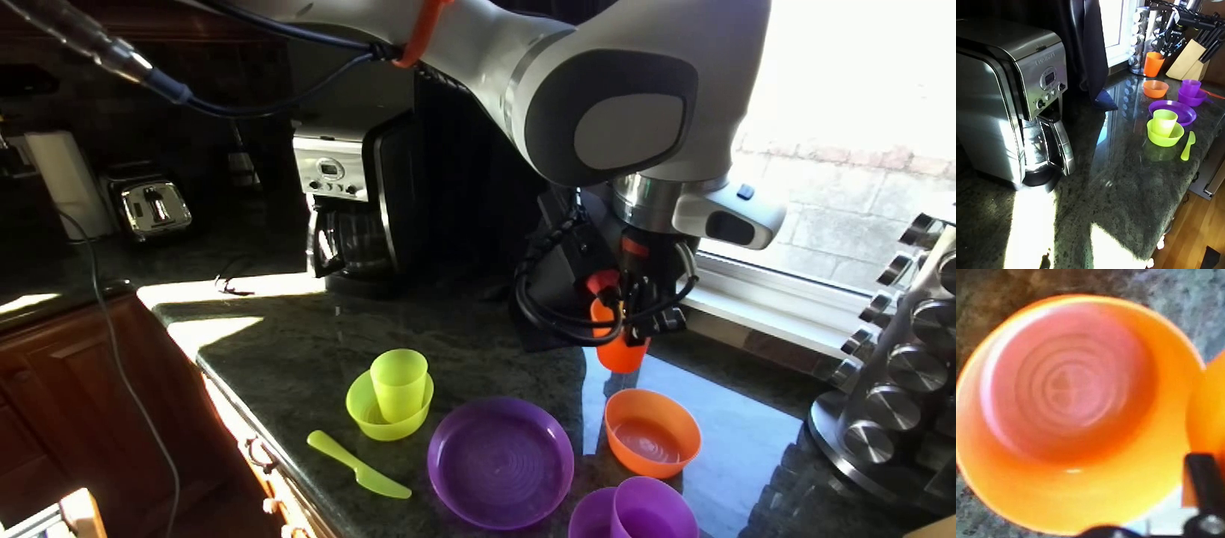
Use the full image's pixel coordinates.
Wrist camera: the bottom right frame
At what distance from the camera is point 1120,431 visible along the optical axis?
1.158 feet

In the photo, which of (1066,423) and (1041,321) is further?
(1066,423)

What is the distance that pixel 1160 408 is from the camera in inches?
13.45

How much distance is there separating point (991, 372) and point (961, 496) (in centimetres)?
7.7

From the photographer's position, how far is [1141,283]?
32.9 centimetres

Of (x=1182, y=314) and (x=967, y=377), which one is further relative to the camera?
(x=1182, y=314)

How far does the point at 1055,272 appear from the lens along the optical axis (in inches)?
12.56

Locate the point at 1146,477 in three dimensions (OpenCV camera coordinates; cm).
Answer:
(2.8, 3.8, 33.8)

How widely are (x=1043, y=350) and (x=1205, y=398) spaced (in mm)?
144

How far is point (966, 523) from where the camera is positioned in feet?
1.206

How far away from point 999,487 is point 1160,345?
10.3cm

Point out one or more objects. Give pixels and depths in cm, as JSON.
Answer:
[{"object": "orange bowl", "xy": [1071, 392], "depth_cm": 34.1}]

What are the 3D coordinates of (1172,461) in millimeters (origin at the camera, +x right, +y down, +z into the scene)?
(41, 29, 330)

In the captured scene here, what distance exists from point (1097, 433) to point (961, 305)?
9.6 centimetres

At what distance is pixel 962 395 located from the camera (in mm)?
289

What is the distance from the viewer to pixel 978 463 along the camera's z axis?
12.21 inches

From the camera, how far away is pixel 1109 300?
280 millimetres

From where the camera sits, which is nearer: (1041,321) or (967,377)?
(967,377)
